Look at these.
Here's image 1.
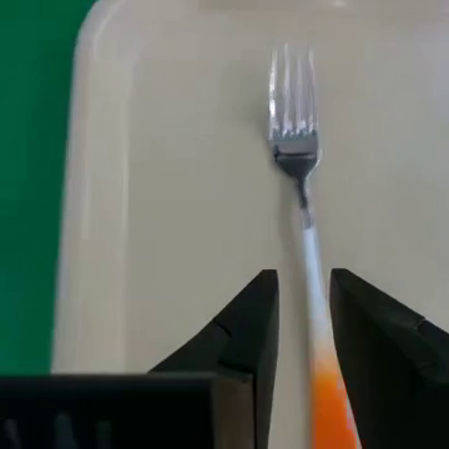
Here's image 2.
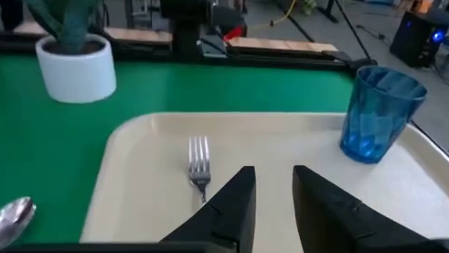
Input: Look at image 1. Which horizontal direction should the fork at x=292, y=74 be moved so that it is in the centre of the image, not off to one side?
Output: Left
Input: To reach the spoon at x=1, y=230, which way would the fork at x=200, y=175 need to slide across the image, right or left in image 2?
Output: Left
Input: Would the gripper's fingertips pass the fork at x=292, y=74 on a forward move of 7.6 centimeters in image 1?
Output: No
